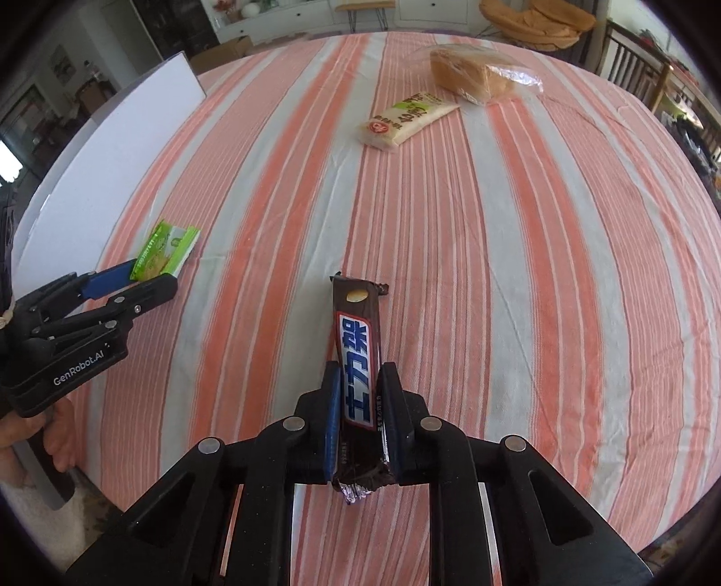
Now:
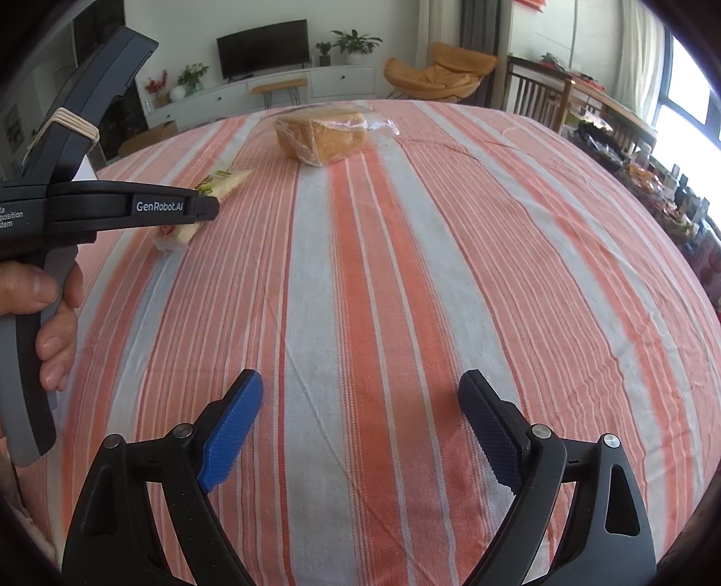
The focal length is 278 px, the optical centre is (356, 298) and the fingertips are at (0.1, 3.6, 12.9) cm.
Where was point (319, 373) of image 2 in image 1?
[517, 294]
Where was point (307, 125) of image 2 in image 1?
[481, 69]
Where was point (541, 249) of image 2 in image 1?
[650, 236]
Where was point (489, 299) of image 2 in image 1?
[618, 265]
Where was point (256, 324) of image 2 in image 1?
[461, 243]
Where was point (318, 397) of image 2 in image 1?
[516, 313]
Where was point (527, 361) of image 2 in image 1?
[635, 320]
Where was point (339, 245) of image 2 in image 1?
[517, 187]
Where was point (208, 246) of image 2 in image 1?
[388, 160]
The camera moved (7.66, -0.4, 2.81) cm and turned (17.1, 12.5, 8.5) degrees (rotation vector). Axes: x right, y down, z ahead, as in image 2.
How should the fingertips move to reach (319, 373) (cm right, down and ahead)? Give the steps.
Same point in image 1: (517, 294)
Lens distortion: too large to triangulate
Depth ≈ 12.1 cm
Right of the camera ≈ -1.7 cm
Down from the camera ≈ 3.4 cm
Offset = (right, down, depth) − fingertips = (-1.7, 3.4, 12.1) − (0.1, 3.6, 12.9) = (-1.8, -0.2, -0.8) cm
Between the fingers? yes
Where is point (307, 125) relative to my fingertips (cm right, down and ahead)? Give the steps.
Same point in image 1: (481, 69)
Lens distortion: too large to triangulate
Depth ≈ 20.1 cm
Right of the camera ≈ -4.2 cm
Down from the camera ≈ -14.7 cm
Offset = (right, down, depth) − fingertips = (-4.2, -14.7, 20.1) − (0.1, 3.6, 12.9) = (-4.3, -18.3, 7.2) cm
Between the fingers? no
